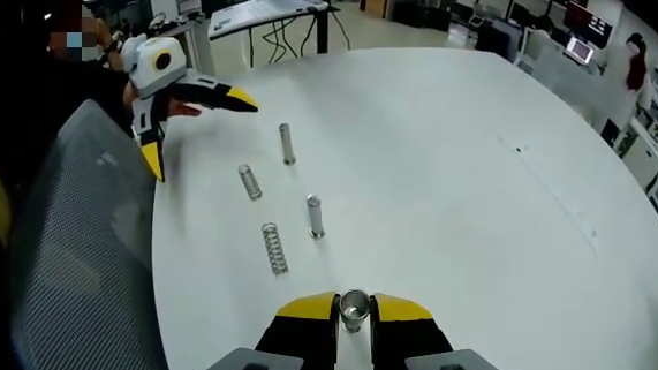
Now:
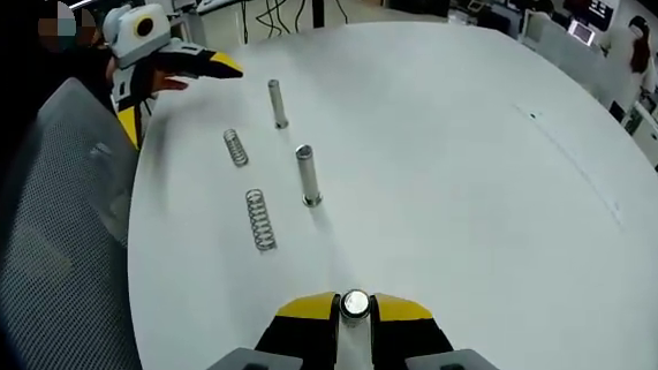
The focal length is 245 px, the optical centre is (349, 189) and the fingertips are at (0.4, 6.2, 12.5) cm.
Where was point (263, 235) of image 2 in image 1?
[277, 262]
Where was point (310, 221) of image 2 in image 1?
[316, 251]
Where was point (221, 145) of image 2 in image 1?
[237, 179]
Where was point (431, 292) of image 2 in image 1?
[429, 302]
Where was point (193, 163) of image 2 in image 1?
[209, 191]
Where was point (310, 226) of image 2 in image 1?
[316, 254]
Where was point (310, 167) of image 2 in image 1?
[317, 212]
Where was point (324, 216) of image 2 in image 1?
[327, 246]
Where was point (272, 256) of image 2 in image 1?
[285, 279]
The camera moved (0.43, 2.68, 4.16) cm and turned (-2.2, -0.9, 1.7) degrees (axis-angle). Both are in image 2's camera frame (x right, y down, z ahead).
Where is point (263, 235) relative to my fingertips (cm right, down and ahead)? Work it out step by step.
In image 1: (277, 262)
Lens distortion: small
With the camera's turn undone = (277, 262) rotated by (2.2, 0.9, -1.7) degrees = (284, 254)
Parallax in x = 284 − 263 = 21 px
Pixels from centre = 284 − 349 = -65 px
Depth = (focal length × move right − pixels from centre × move ahead) / parallax = (245 × 0.43 − (-65) × 4.16) / 21 = (105.35 − (-270.4)) / 21 = 375.75 / 21 = 17.9 cm
Right of the camera ≈ -6.7 cm
Down from the camera ≈ 3.6 cm
From the fingertips = (right, down, depth) − fingertips = (-6.7, 3.6, 17.9) − (0.4, 6.2, 12.5) = (-7.1, -2.6, 5.4) cm
Between the fingers? no
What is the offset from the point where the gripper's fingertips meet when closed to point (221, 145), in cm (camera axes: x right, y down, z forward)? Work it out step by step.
In image 1: (237, 179)
Lens distortion: too large to triangulate
Estimated depth ≈ 25.2 cm
Right of the camera ≈ -14.7 cm
Down from the camera ≈ -5.1 cm
From the fingertips = (right, down, depth) − fingertips = (-14.7, -5.1, 25.2) − (0.4, 6.2, 12.5) = (-15.1, -11.3, 12.7) cm
Between the fingers? no
